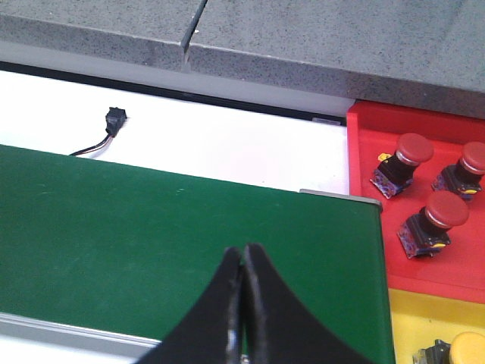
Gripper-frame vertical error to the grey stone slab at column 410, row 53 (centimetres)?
up by 4.6 centimetres
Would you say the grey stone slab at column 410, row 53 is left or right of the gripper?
right
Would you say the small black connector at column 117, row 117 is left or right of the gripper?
left
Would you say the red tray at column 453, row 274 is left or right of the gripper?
right
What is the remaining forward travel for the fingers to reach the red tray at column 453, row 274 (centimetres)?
22.9 centimetres
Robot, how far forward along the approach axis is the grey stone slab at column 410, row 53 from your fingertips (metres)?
0.391 metres
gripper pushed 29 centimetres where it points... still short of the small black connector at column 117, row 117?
yes
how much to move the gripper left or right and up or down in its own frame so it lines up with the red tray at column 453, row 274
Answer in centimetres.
right by 21.4 centimetres, down by 16.2 centimetres
